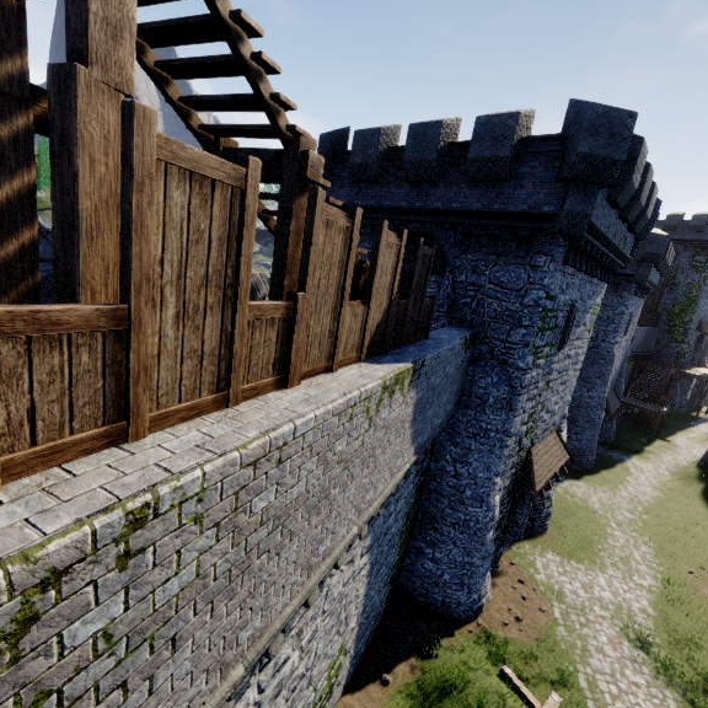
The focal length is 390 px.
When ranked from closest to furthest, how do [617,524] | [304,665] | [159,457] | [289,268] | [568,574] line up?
[159,457]
[289,268]
[304,665]
[568,574]
[617,524]

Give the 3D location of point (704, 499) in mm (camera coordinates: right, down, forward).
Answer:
(24279, 10111, 27004)

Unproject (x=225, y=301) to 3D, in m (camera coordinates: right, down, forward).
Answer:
(-1.12, -0.45, 3.45)

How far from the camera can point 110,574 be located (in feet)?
7.17

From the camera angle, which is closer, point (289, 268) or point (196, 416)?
point (196, 416)

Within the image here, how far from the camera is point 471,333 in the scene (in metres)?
12.8

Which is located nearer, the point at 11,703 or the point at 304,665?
the point at 11,703

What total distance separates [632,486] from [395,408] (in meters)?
30.0

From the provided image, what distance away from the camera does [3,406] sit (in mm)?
2119

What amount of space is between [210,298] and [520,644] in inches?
656

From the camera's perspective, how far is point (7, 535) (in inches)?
72.7

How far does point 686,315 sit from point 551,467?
42597 millimetres

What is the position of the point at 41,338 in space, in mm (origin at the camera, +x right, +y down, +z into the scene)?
(-1768, -84, 2216)

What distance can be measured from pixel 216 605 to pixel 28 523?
1.86 m

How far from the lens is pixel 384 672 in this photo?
38.3 ft

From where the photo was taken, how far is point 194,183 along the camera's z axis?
291 cm

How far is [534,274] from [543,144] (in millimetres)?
3711

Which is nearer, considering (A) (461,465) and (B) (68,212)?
(B) (68,212)

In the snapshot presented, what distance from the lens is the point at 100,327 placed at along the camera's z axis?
2480 millimetres

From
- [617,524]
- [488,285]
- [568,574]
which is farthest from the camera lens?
[617,524]

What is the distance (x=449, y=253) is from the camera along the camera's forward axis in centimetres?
1432

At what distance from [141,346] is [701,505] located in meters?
36.2

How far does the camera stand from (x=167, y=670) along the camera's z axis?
284cm
